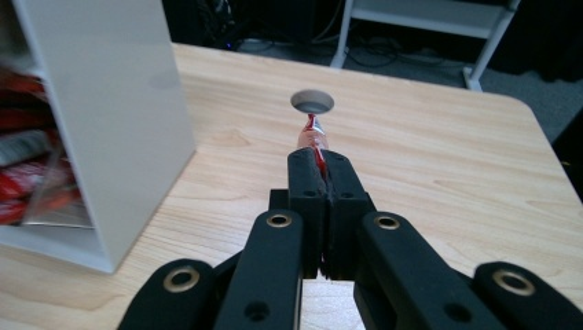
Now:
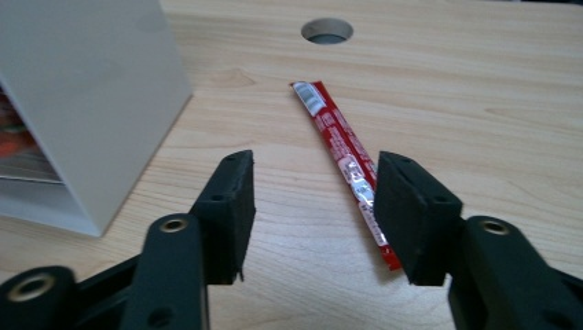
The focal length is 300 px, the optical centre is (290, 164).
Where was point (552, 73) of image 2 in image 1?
[487, 154]
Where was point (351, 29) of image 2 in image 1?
[332, 101]
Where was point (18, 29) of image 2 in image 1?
[89, 119]
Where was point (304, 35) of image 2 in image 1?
[293, 102]
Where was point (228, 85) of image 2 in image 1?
[227, 145]
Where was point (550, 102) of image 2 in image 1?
[484, 178]
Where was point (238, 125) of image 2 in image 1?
[234, 181]
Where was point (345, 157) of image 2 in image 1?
hidden
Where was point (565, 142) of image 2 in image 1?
[492, 212]
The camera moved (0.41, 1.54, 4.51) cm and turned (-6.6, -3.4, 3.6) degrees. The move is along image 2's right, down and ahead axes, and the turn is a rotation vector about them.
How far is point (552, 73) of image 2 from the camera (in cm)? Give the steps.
Match in image 1: (487, 154)
Lens distortion: small
Corrected for the turn = (487, 154) rotated by (6.6, 3.4, -3.6) degrees = (514, 104)
Disparity in x = 514 - 552 = -38 px
Pixels from centre = 514 - 290 = 224 px
Depth = (focal length · move right - pixels from centre · move ahead) / disparity = (300 · 0.41 - 224 · 4.51) / (-38) = (123 - 1010.24) / (-38) = -887.24 / (-38) = 23.3 cm
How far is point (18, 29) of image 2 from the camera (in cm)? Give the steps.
Match in image 1: (89, 119)
Lens distortion: small
Corrected for the turn = (89, 119) rotated by (6.6, 3.4, -3.6) degrees = (107, 97)
Disparity in x = 107 - 18 = 89 px
Pixels from centre = 107 - 290 = -183 px
Depth = (focal length · move right - pixels from centre · move ahead) / disparity = (300 · 0.41 - (-183) · 4.51) / 89 = (123 - (-825.33)) / 89 = 948.33 / 89 = 10.7 cm
